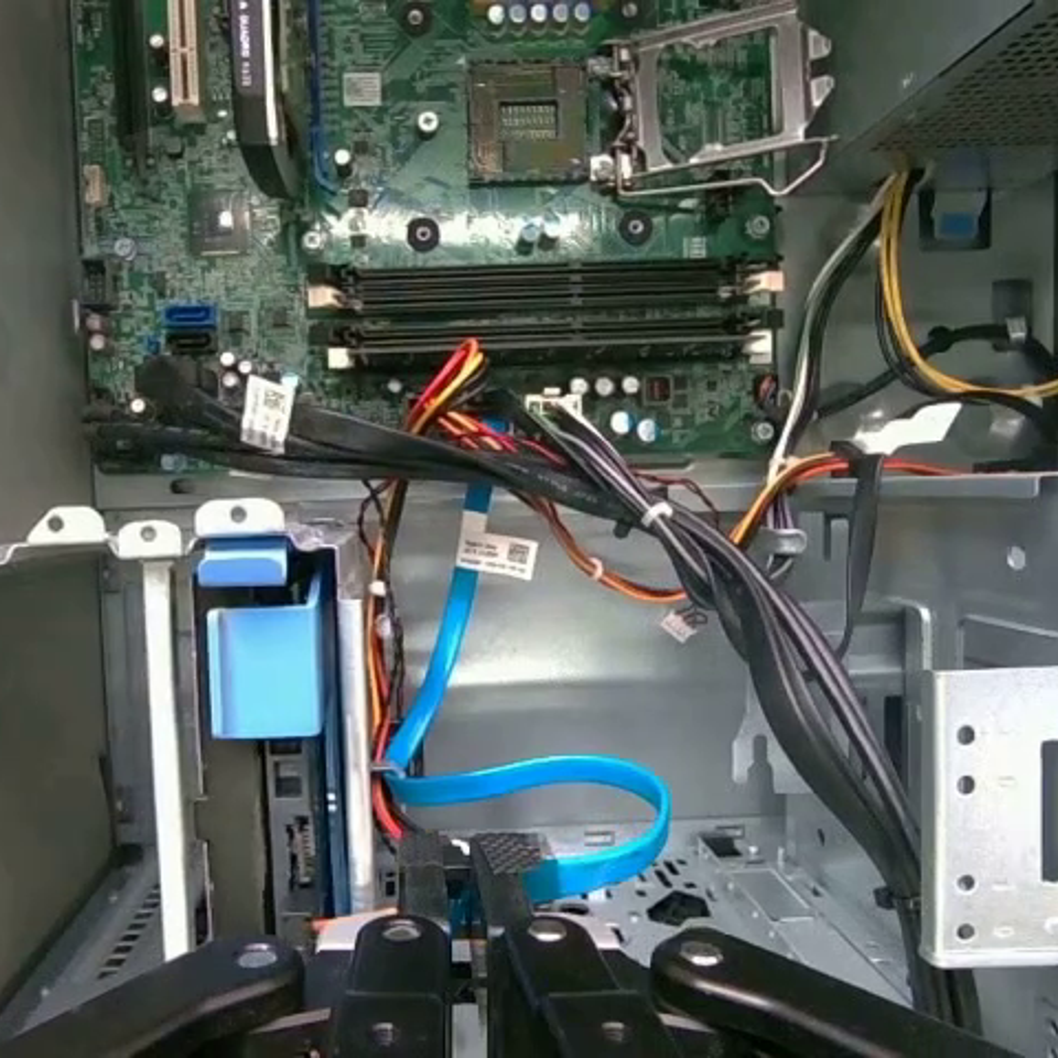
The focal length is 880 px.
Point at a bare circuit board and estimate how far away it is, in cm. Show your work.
Pixel: (444, 219)
Edge pixels: (82, 230), (774, 230)
Size in the image = 774 - 82 = 692 px
Actual size ≈ 24.3 cm
Depth = focal length * actual size / size in the image = 880 * 24.3 / 692 = 30.9 cm
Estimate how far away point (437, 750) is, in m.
0.33
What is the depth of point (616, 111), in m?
0.30
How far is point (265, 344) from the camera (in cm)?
30.9
